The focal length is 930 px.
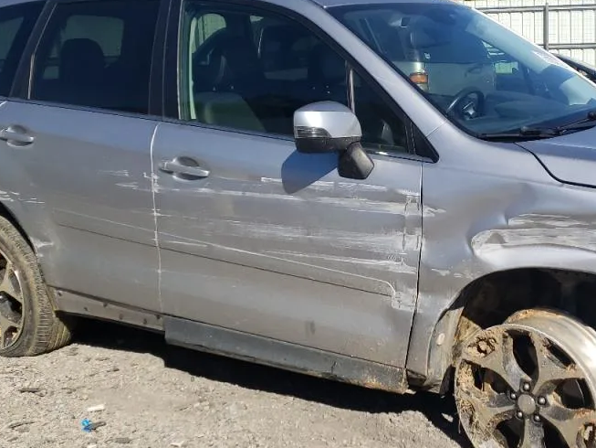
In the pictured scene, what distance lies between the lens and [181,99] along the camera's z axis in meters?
4.24

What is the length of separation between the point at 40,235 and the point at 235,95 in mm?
1333

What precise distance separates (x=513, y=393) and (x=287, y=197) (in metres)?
1.18

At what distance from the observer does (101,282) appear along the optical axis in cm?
456

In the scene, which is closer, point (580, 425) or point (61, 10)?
point (580, 425)

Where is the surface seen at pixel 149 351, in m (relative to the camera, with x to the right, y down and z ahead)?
(-0.80, 0.69, 5.26)

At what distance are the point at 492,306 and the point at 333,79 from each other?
113cm

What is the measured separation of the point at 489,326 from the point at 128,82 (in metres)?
2.04

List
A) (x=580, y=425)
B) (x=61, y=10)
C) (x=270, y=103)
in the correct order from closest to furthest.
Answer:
1. (x=580, y=425)
2. (x=270, y=103)
3. (x=61, y=10)

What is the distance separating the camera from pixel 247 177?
154 inches

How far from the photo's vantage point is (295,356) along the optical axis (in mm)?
3924

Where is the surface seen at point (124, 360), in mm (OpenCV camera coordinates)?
(-906, 717, 5129)

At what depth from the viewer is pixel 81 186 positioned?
4.50 metres

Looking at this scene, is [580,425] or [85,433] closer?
[580,425]

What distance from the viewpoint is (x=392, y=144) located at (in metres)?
3.60

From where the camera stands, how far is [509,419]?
3521 mm

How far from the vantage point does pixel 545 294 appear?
3.62m

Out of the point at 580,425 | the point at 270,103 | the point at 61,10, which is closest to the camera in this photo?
the point at 580,425

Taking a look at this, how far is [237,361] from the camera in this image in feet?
16.4

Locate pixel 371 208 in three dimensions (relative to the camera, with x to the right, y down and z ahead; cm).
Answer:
(29, -6, 359)

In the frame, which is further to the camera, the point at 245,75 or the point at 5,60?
the point at 5,60

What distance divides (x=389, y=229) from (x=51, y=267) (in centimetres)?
197

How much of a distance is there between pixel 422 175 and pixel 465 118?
32cm
